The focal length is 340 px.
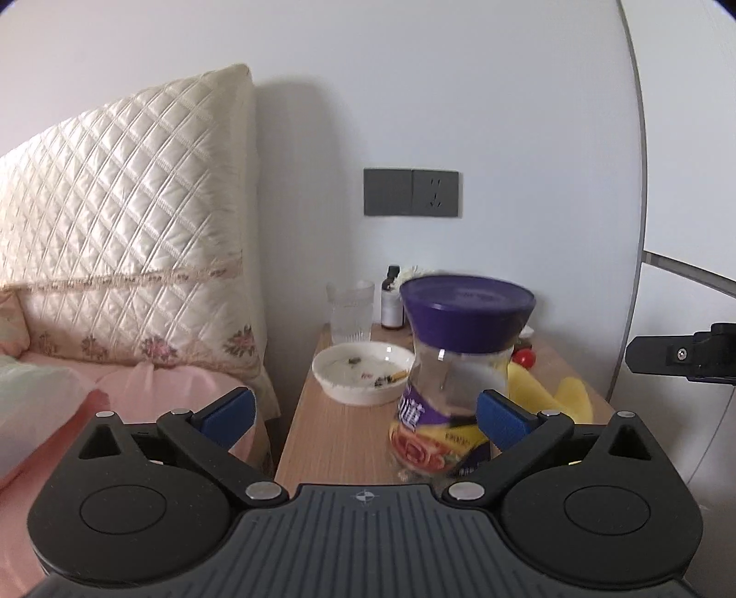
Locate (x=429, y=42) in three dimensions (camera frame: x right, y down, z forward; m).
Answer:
(0.111, -0.492, 0.490)

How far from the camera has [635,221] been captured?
21.41 inches

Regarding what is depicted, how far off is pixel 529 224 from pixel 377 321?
34.2cm

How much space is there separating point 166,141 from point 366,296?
41.3 cm

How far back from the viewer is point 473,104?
0.522 meters

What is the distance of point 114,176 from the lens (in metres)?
0.433

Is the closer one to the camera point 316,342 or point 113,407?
point 113,407

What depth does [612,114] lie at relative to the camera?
487mm

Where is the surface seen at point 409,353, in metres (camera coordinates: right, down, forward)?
(0.053, 0.058, 0.450)

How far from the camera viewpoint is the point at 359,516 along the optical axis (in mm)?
53

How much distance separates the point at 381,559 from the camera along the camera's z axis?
1.69 inches

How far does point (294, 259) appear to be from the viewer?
0.618 metres

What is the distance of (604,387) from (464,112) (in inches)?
26.40

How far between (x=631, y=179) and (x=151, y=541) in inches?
31.94

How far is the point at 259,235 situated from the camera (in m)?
0.604

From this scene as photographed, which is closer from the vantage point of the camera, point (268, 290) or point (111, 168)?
point (111, 168)

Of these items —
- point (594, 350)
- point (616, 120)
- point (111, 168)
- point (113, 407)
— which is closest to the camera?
point (113, 407)

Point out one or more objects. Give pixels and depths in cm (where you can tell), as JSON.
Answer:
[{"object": "white dish", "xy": [364, 373], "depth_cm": 44.6}, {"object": "purple lid", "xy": [467, 318], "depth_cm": 20.4}, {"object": "drinking glass", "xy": [351, 313]}, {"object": "cloth", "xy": [531, 394], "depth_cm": 32.6}, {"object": "quilted headboard", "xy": [124, 230], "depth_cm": 45.2}, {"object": "clear jar", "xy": [453, 405]}]
